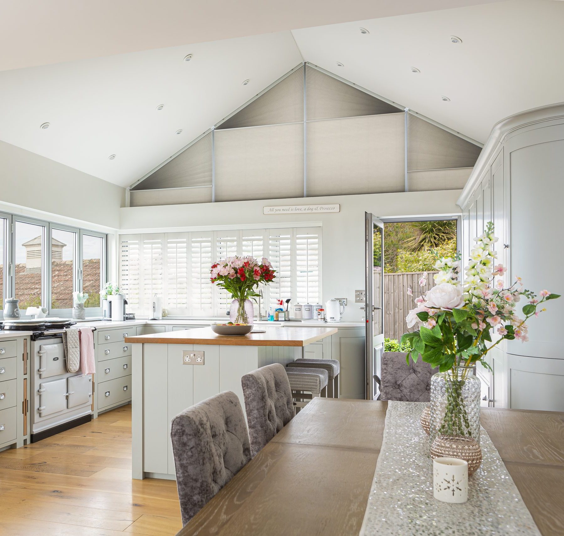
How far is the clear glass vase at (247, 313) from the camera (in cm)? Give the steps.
Edge pixels: (248, 299), (248, 324)
True size ≈ 18.1 cm
Apparent size = 324 - 299 = 25 px
Focal length ≈ 490 px
Distance = focal length · true size / apparent size = 490 · 18.1 / 25 = 354.8 cm
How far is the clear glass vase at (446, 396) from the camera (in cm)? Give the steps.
Edge pixels: (462, 366), (462, 435)
True size ≈ 18.0 cm
Apparent size = 435 - 366 = 69 px
Distance = focal length · true size / apparent size = 490 · 18.0 / 69 = 127.8 cm
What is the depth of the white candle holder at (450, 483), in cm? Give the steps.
Edge pixels: (450, 457), (450, 503)
True size ≈ 9.9 cm
Apparent size = 503 - 457 = 46 px
Distance = focal length · true size / apparent size = 490 · 9.9 / 46 = 105.5 cm
